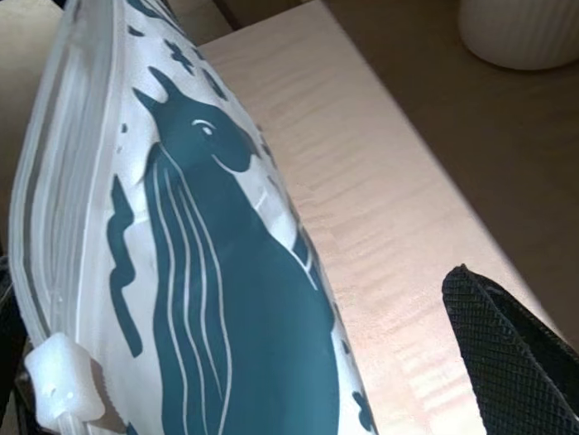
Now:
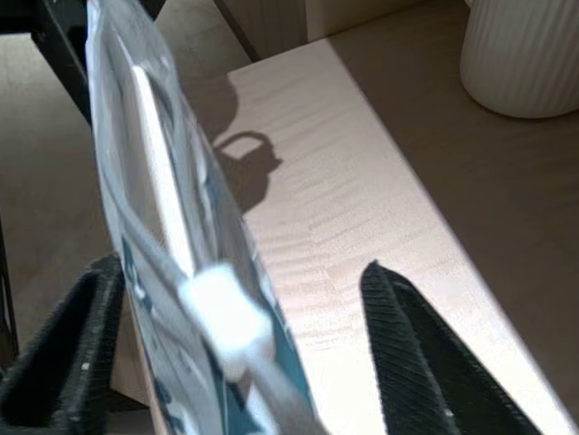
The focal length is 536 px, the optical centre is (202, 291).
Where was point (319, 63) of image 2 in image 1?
[314, 23]
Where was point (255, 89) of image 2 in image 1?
[248, 53]
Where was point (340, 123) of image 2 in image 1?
[337, 83]
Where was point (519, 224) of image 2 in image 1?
[524, 175]
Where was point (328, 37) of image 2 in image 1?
out of view
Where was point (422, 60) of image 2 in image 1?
[418, 16]
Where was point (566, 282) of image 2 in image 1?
[573, 231]
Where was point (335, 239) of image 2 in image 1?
[337, 198]
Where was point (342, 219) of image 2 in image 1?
[344, 179]
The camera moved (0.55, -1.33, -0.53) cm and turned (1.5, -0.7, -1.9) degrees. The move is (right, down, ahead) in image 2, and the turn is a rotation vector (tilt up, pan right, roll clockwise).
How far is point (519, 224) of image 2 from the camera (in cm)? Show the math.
Match in image 1: (524, 175)
Lens distortion: small
With the camera's turn undone = (524, 175) rotated by (-1.5, 0.7, 1.9) degrees = (535, 200)
Disparity in y = 200 - 224 = -24 px
Pixels from centre = 200 - 291 = -91 px
Depth = (focal length · move down - pixels from centre · move ahead) / disparity = (536 · (-1.33) - (-91) · (-0.53)) / (-24) = (-712.88 - 48.23) / (-24) = -761.11 / (-24) = 31.7 cm
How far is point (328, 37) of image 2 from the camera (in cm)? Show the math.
Match in image 1: out of view, so can't triangulate
Depth by eye ≈ 44.4 cm
